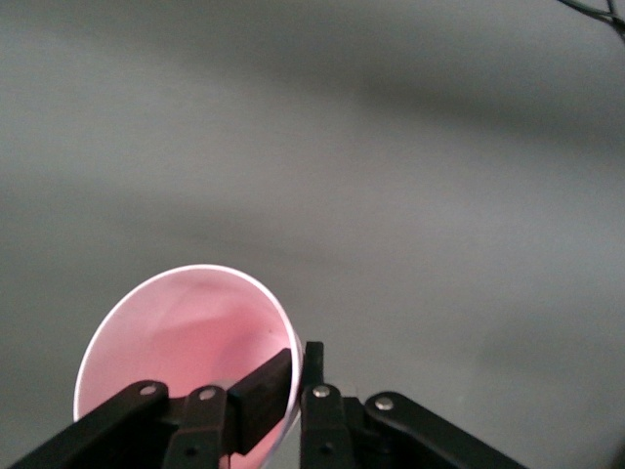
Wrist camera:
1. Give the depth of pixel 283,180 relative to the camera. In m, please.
approximately 0.423 m
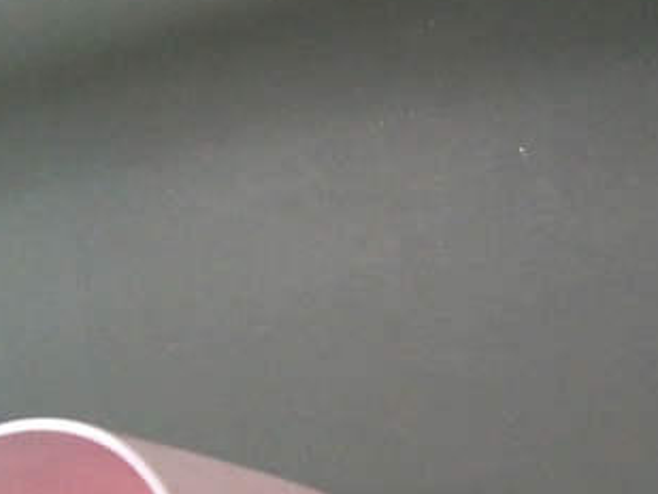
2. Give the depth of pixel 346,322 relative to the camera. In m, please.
approximately 0.596 m
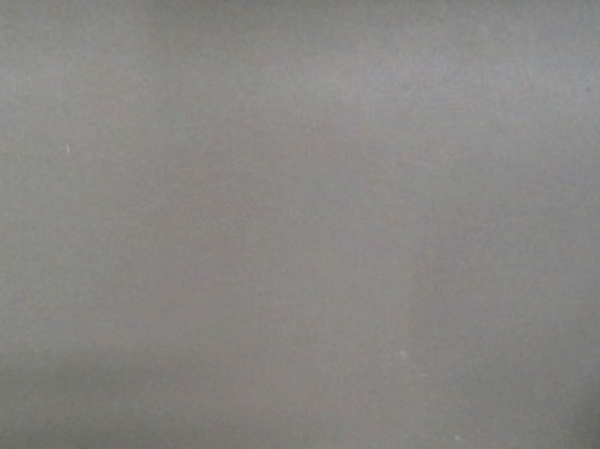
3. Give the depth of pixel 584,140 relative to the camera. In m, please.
approximately 0.573 m
